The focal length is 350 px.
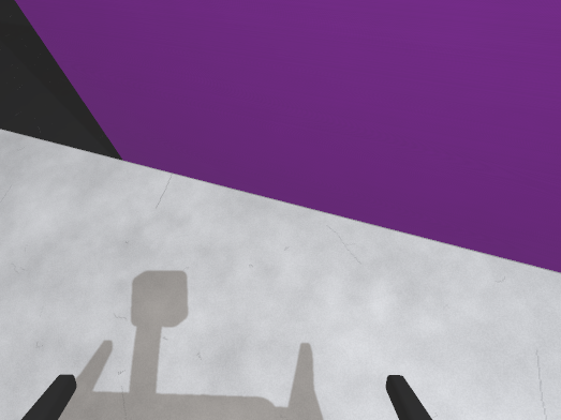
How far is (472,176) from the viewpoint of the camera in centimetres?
59.3

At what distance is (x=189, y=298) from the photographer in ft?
0.736

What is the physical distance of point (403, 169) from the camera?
630 mm

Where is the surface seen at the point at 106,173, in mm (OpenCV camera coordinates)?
(-145, -31, 284)

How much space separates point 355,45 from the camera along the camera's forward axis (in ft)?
1.549

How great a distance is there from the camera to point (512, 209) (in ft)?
2.055

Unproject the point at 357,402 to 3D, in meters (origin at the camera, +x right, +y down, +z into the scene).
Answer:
(0.041, 0.104, 0.190)

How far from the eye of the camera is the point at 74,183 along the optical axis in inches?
11.04

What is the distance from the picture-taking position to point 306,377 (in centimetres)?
19.7

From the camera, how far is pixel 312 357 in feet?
0.664

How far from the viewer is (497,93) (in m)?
0.469

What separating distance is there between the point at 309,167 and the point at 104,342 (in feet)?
1.802

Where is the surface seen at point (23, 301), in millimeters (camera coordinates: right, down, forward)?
(-180, 64, 228)

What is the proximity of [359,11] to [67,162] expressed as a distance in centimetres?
36.2
